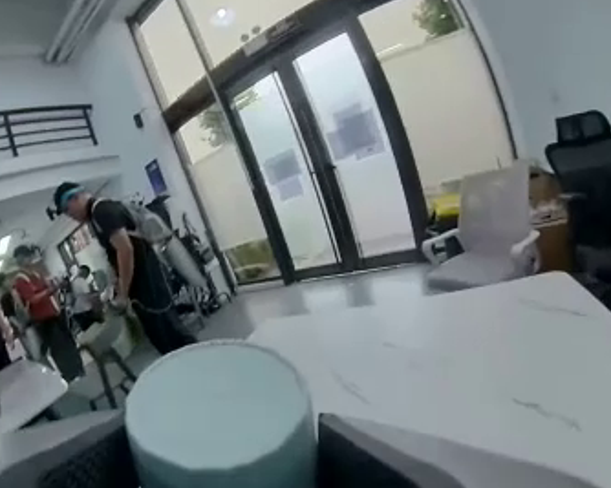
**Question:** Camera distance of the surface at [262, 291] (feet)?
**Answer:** roughly 11.7 ft

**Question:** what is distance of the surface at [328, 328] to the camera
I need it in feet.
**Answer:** roughly 2.0 ft

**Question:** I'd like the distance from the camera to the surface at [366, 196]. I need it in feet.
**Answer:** roughly 9.6 ft

